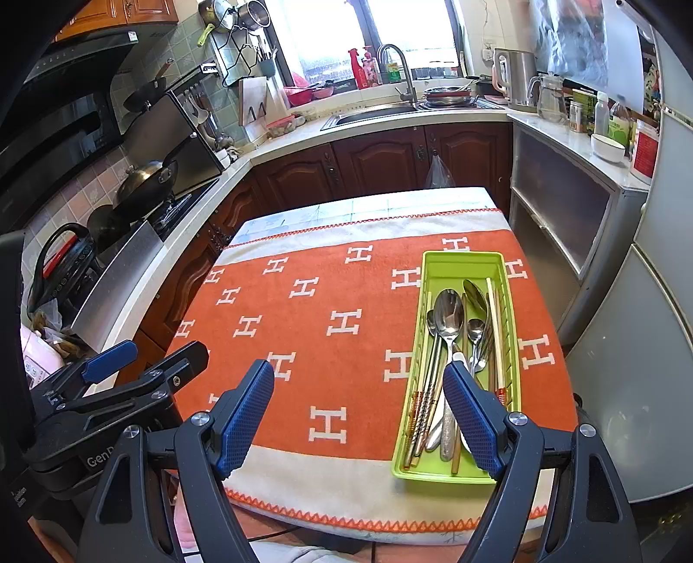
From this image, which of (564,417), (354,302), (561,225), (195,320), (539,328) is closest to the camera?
(564,417)

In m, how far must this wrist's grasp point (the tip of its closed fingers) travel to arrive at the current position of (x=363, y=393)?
0.200

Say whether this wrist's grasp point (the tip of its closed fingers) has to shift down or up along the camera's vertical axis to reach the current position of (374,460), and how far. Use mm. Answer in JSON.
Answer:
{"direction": "down", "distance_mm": 142}

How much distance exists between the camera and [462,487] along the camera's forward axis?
20.9 centimetres

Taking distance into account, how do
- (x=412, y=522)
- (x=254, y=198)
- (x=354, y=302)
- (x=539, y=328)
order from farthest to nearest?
(x=254, y=198) → (x=354, y=302) → (x=539, y=328) → (x=412, y=522)

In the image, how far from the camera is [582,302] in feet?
2.035

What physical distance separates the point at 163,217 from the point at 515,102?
1.492 m

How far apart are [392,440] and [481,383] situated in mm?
122

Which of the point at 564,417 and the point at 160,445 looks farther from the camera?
the point at 564,417

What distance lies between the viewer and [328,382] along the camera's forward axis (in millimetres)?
333

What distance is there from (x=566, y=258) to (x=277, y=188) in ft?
3.749

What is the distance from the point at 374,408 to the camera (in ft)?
0.972

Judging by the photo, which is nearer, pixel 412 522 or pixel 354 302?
pixel 412 522

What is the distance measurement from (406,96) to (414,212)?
1.016m

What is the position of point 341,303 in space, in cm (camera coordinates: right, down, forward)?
(-2.5, 1.0, 41.8)

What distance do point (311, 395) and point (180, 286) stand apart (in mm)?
508

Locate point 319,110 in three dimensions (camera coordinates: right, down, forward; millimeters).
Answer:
(-220, -1069, 1247)

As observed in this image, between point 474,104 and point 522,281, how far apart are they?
1.042 m

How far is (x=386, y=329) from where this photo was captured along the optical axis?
0.367 meters

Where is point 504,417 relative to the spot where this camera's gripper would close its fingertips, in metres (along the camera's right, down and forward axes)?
(0.052, 0.007, -0.050)

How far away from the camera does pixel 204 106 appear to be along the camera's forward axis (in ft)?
2.803

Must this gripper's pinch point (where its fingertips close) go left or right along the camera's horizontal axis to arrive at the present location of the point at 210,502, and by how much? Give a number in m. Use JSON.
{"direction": "left", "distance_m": 0.039}

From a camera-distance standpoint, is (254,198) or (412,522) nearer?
(412,522)

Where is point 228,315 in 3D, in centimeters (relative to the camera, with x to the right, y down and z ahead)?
(-24.3, 3.5, 46.1)

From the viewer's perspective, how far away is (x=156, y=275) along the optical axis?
48.8 centimetres

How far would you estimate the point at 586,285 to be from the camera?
22.61 inches

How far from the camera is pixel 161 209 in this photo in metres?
0.771
